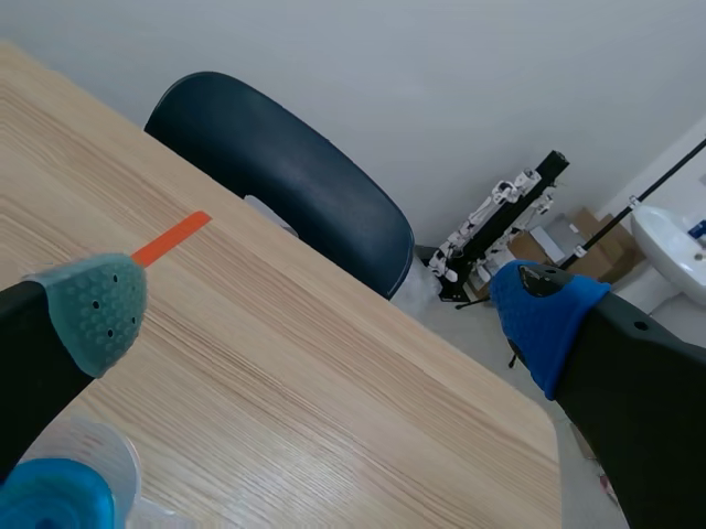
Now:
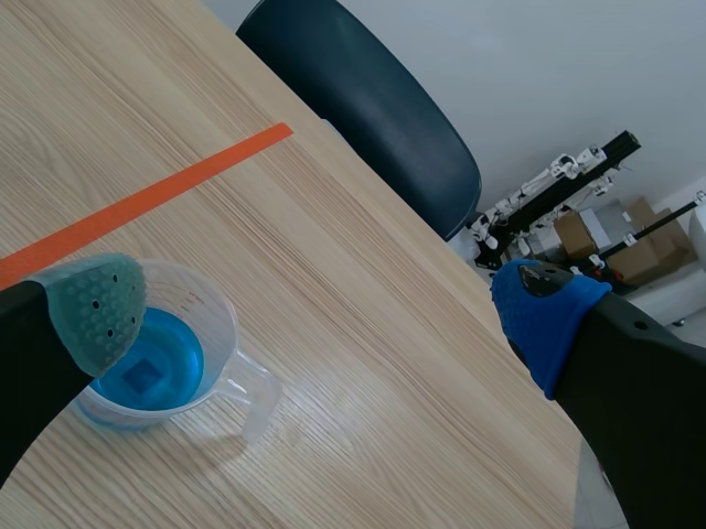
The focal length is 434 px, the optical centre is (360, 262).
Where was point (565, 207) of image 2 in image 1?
[514, 229]
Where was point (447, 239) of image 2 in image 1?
[390, 296]
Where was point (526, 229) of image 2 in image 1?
[483, 256]
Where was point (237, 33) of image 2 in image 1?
[145, 129]
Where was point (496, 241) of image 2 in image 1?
[456, 274]
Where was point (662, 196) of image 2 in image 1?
[601, 204]
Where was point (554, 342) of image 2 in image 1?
on the gripper
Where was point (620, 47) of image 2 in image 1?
[531, 78]
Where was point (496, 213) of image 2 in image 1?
[450, 246]
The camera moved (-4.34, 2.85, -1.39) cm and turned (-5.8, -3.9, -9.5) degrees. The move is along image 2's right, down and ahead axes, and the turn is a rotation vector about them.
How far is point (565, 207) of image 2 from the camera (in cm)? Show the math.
Match in image 1: (514, 229)
Lens distortion: small
Corrected for the turn = (514, 229) rotated by (5.8, 3.9, 9.5) degrees = (557, 213)
Disparity in x = 557 - 565 = -8 px, too small to triangulate
Depth: about 179.2 cm
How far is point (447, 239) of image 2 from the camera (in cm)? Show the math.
Match in image 1: (390, 296)
Lens distortion: small
Corrected for the turn = (390, 296) rotated by (5.8, 3.9, 9.5) degrees = (417, 259)
Disparity in x = 417 - 447 = -30 px
Pixels from centre = 417 - 360 = 57 px
Depth = (focal length * move right - pixels from centre * move ahead) / disparity = (434 * (-4.34) - 57 * (-1.39)) / (-30) = (-1883.56 - (-79.23)) / (-30) = -1804.33 / (-30) = 60.1 cm
